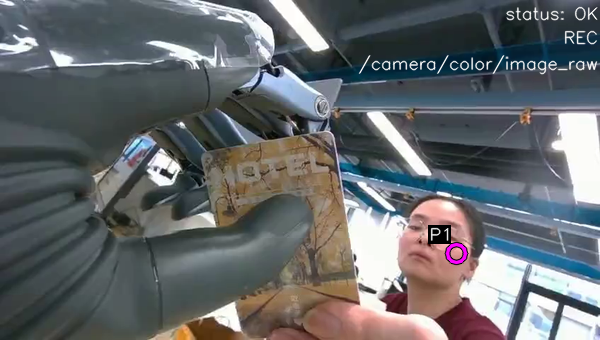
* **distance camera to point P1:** 56.2 centimeters
